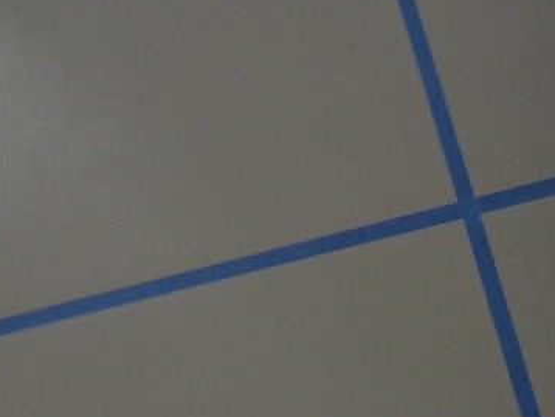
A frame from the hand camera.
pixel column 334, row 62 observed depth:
41.3 cm
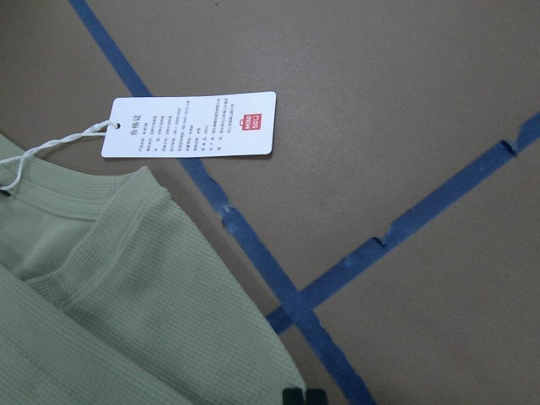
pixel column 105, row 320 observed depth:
19.0 cm
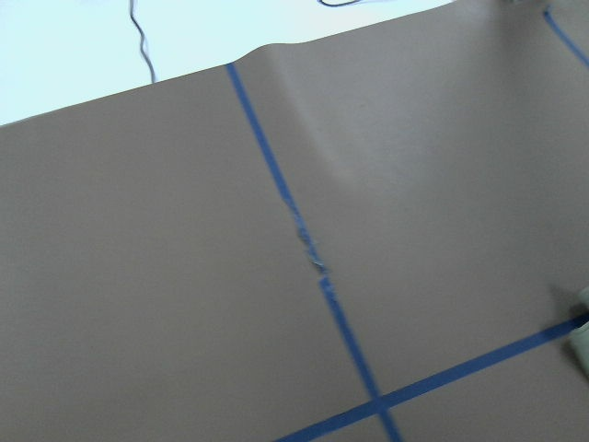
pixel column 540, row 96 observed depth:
46.5 cm
